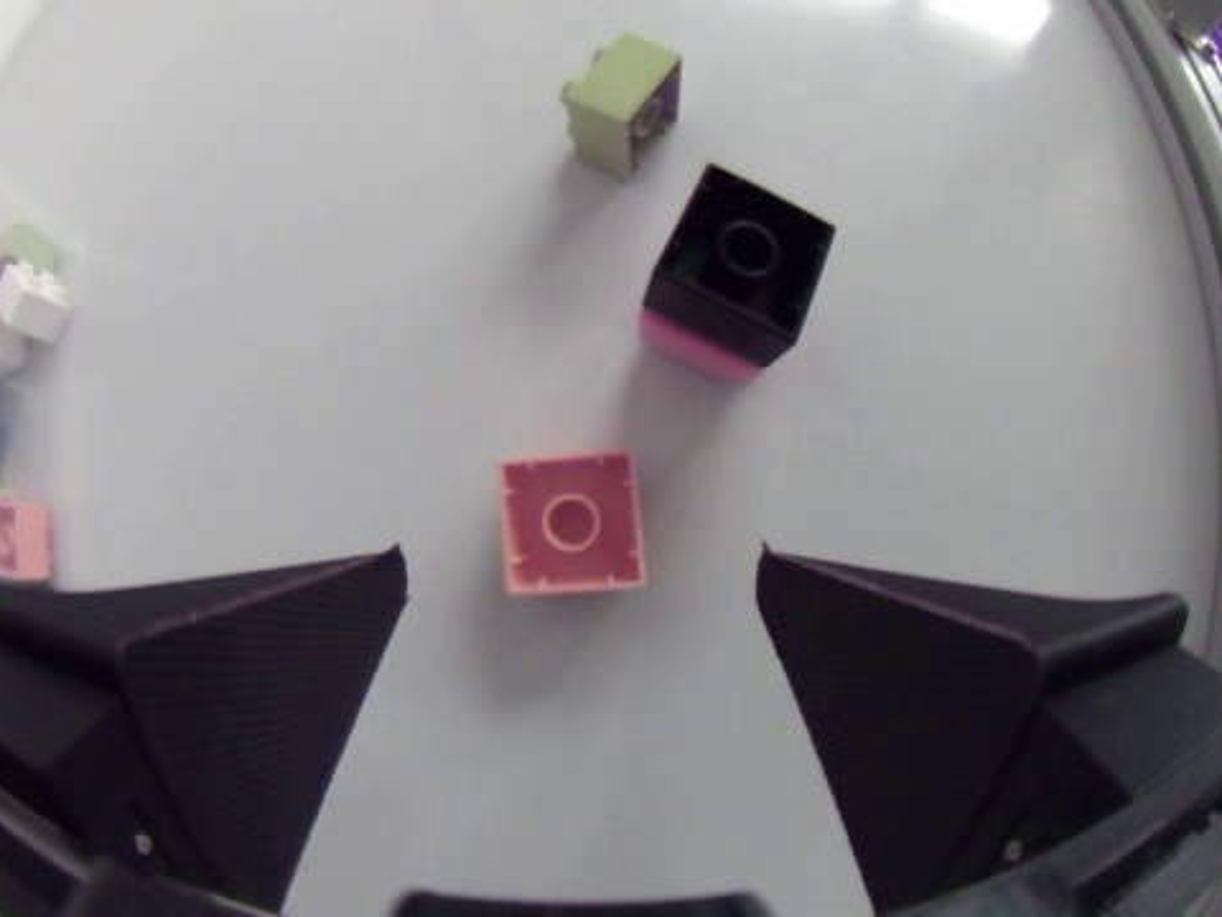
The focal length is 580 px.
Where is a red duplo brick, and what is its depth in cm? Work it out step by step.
Position in the image: (574, 526)
Endpoints: (499, 529), (641, 518)
Size in the image = √((641 - 499)² + (529 - 518)²) = 142 px
Physical size ≈ 3.3 cm
Distance = focal length × physical size / size in the image = 580 × 3.3 / 142 = 13.5 cm
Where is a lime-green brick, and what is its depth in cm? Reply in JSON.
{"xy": [625, 103], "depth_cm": 13.5}
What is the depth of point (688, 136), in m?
0.165
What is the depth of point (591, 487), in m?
0.132
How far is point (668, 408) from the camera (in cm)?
15.3
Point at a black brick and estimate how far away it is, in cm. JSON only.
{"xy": [737, 266], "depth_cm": 11.1}
